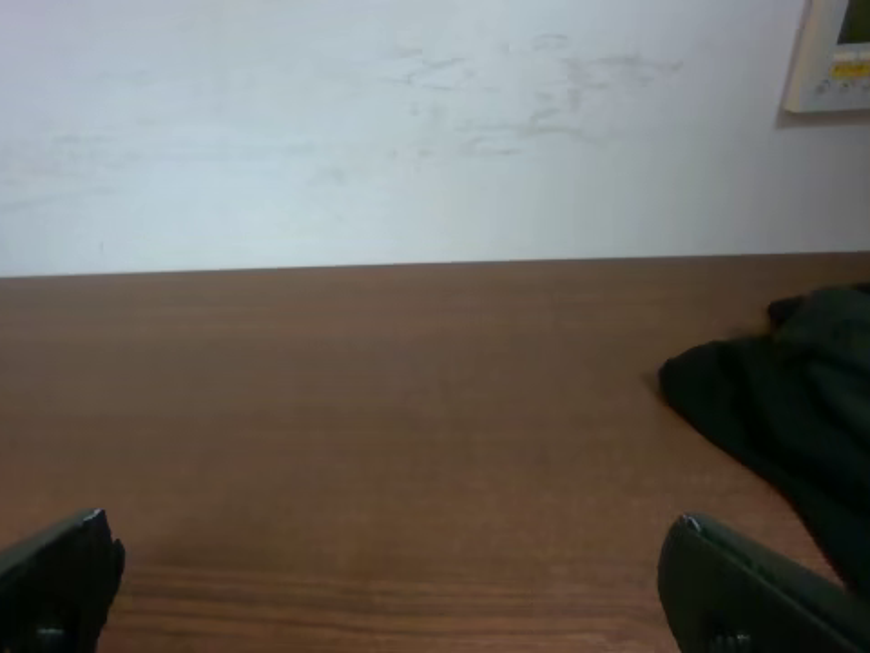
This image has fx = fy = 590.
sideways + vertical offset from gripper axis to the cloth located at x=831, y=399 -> right: 27.2 centimeters, then down: 12.0 centimeters
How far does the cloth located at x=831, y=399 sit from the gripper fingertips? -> 38.1 centimeters
